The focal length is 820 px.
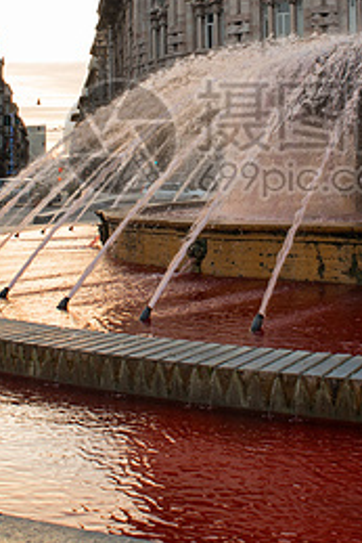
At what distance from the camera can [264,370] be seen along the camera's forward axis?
456 centimetres

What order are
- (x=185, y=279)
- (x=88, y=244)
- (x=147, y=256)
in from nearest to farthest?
(x=185, y=279)
(x=147, y=256)
(x=88, y=244)

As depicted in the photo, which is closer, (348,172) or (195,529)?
(195,529)

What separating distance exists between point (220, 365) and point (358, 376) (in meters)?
0.79

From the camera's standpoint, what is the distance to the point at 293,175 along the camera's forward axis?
13.7 m

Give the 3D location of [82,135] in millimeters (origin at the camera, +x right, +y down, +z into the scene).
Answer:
(-6773, -9400, 56176)

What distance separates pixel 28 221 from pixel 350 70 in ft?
34.8

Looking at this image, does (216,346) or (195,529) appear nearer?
(195,529)

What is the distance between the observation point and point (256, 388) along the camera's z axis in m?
4.60

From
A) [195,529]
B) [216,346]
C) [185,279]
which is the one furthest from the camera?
[185,279]

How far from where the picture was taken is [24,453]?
4.31m

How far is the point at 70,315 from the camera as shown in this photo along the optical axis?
23.6 ft

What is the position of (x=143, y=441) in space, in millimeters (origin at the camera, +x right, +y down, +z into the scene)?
(-182, 842, 4372)

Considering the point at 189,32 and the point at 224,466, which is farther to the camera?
the point at 189,32

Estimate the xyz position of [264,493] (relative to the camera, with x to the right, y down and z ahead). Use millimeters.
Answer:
(361, 920, 3626)

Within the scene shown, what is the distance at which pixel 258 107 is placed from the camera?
41.2 feet

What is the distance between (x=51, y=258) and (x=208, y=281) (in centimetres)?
396

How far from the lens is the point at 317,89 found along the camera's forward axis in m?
10.5

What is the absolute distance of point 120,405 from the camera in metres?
4.99

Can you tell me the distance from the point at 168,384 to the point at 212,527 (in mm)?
1629

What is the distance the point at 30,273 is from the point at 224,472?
6808 millimetres

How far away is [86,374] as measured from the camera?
208 inches

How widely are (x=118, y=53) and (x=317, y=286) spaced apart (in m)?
62.2
